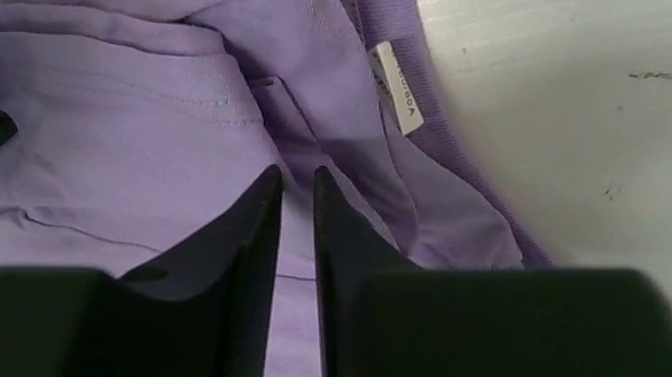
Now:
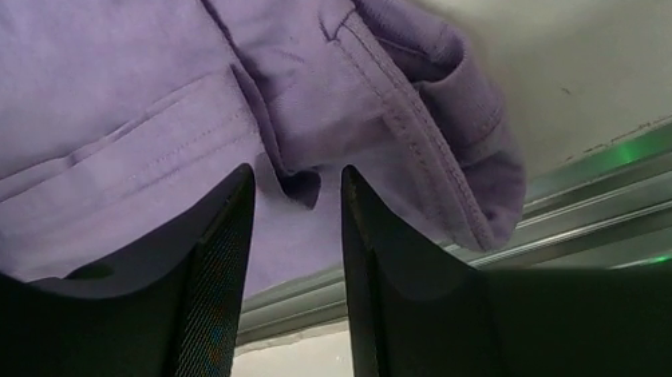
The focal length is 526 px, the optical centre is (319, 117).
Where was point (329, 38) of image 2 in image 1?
moved
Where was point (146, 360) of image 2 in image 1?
on the gripper
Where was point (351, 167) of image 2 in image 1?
on the gripper
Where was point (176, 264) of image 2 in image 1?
on the gripper
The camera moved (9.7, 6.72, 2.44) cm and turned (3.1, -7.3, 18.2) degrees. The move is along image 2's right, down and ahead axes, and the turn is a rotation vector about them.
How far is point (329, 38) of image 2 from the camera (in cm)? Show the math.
Match in image 1: it moved, so can't triangulate
Depth ≈ 13.3 cm
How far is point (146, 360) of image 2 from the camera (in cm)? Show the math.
Match in image 1: it moves with the camera, so can't triangulate
Depth ≈ 6.3 cm
